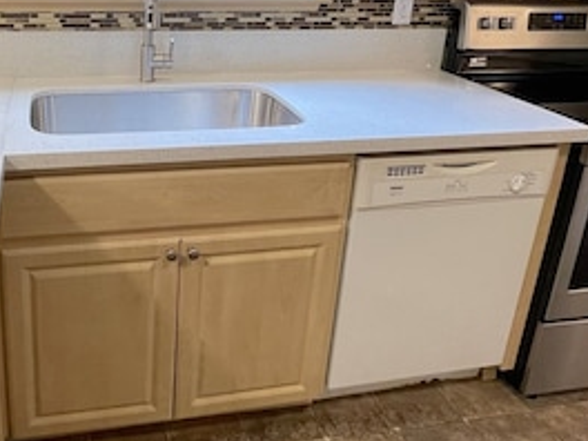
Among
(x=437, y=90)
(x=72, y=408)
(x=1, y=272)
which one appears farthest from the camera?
(x=437, y=90)

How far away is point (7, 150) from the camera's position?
48.1 inches

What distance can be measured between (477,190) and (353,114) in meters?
0.37

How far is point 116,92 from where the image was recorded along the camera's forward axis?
172cm

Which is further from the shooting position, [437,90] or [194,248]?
[437,90]

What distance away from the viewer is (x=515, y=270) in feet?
6.41

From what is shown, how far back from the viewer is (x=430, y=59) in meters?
2.19

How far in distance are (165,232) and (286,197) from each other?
31 centimetres

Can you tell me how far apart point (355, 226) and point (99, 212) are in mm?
669

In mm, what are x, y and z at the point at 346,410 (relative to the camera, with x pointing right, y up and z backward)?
(124, -542, -2037)

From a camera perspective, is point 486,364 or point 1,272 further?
point 486,364

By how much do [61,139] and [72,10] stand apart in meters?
0.58

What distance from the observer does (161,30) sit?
5.87 ft

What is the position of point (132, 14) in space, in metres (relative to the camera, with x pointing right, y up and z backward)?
(-0.50, 0.64, -1.75)

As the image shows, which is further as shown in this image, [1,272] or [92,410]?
[92,410]

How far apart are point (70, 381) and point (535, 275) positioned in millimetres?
1345

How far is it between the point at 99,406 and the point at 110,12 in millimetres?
1127

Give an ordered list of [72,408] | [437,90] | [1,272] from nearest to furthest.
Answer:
[1,272]
[72,408]
[437,90]

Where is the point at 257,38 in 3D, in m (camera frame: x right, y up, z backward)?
(-0.12, 0.60, -1.93)

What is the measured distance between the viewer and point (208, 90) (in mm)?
1854

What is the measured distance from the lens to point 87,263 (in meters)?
1.42

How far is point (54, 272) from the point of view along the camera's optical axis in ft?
4.61

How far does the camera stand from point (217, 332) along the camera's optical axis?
167cm
